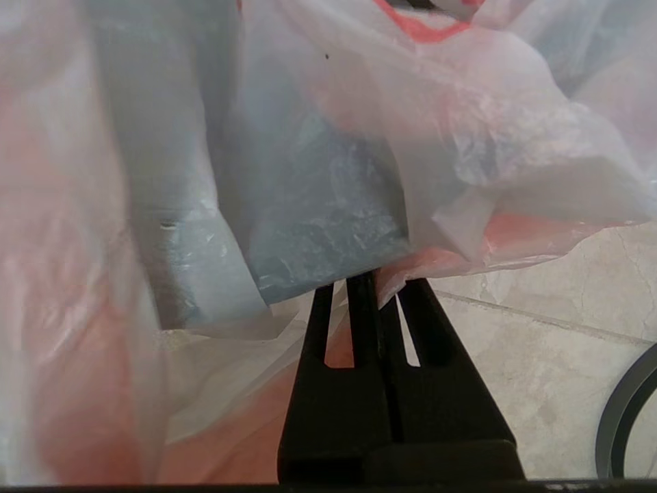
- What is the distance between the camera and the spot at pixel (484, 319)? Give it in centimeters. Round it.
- 37 centimeters
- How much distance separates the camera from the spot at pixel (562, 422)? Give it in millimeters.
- 392 millimeters
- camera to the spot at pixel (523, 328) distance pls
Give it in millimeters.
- 370 millimeters
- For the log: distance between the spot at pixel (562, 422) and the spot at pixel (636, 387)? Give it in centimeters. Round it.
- 7 centimeters
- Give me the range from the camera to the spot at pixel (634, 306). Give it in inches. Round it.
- 14 inches
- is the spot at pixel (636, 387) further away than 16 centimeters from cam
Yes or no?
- yes
